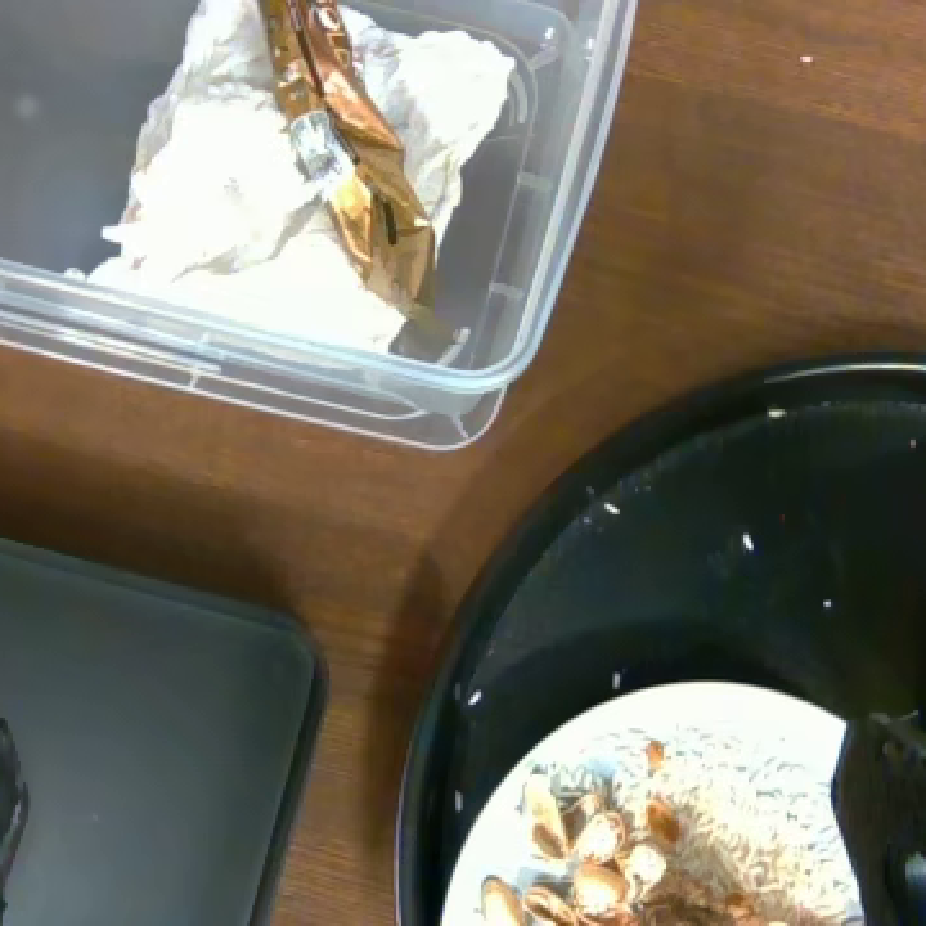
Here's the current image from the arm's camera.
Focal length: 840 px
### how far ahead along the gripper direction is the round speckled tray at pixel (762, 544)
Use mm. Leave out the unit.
202

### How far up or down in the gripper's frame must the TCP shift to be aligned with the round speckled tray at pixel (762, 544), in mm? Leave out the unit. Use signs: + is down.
95

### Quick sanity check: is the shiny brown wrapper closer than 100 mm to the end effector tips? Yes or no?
No.

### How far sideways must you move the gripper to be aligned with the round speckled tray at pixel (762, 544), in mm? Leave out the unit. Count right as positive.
125

